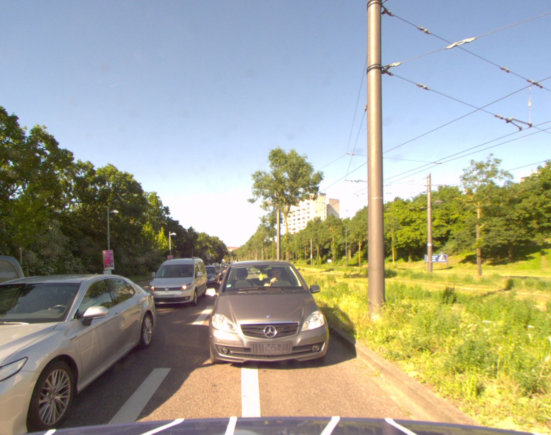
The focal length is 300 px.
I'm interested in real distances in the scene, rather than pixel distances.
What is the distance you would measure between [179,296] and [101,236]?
77.5 ft

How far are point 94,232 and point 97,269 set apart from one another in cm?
431

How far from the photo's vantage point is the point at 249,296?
193 inches

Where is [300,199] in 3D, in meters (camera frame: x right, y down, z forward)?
(1.24, -0.98, 18.41)

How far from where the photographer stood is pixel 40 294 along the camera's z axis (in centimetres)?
342

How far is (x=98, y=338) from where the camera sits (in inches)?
132

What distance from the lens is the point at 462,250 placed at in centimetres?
4744

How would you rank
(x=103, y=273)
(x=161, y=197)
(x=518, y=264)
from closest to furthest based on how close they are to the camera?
(x=103, y=273), (x=518, y=264), (x=161, y=197)

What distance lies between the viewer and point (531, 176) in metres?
42.9

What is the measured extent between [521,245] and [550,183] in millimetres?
7611

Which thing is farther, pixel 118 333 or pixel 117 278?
pixel 117 278

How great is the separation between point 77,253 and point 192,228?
3487 cm

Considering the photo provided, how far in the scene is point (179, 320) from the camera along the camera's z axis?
8384 mm

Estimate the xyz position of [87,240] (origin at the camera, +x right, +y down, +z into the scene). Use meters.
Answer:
(-18.11, 2.01, 26.79)

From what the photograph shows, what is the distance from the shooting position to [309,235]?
229 feet

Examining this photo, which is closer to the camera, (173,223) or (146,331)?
(146,331)

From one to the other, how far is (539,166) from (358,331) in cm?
4841

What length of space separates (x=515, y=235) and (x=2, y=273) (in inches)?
1704

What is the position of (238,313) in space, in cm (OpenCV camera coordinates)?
(-58, 142, 435)

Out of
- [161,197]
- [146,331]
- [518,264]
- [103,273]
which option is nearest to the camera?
[146,331]

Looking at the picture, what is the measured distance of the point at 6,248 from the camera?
17563 millimetres

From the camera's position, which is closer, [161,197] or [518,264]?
[518,264]

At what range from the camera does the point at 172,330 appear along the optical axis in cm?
707
